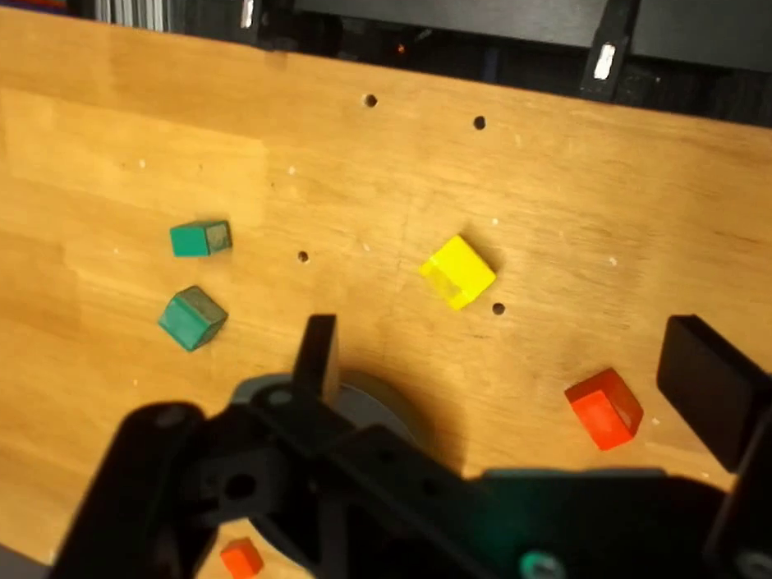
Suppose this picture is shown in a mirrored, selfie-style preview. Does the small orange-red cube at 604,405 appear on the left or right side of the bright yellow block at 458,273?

Left.

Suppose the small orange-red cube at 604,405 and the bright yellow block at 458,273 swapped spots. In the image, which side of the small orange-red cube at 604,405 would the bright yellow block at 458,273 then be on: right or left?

Right.

